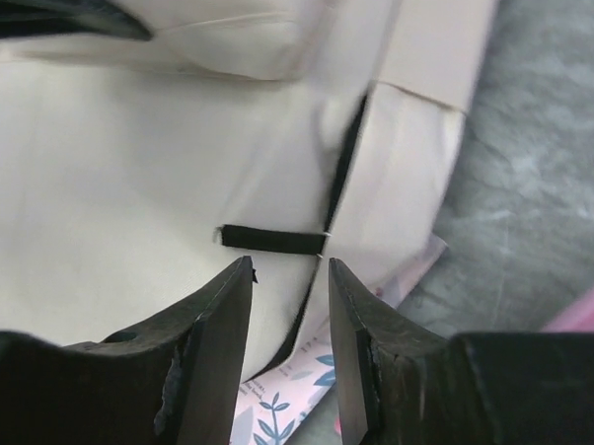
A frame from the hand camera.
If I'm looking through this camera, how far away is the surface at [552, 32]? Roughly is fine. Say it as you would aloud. Twenty-two centimetres.
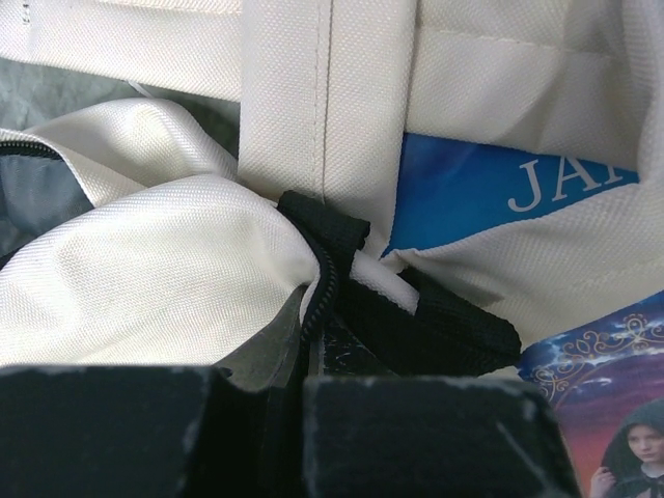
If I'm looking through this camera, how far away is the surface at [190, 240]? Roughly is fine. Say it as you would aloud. Thirteen centimetres.
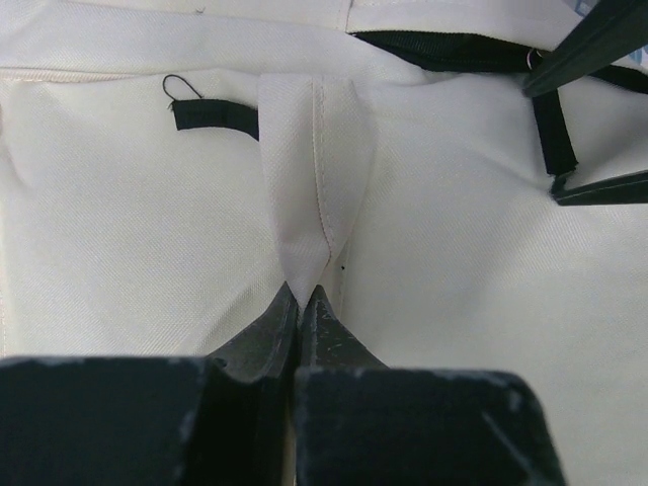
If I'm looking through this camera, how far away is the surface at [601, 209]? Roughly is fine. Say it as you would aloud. Sixteen centimetres.
